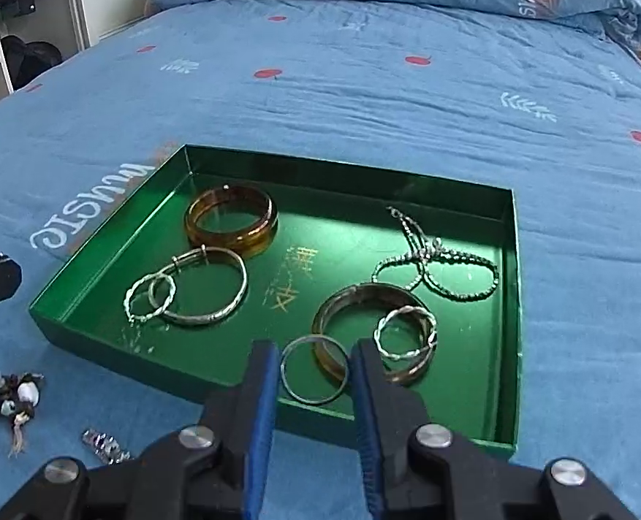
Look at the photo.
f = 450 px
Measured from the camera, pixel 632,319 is 11 in away.
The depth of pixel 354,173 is 14 in.
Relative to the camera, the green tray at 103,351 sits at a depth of 9 in.
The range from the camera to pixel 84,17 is 49 in.
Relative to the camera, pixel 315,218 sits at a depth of 14 in.
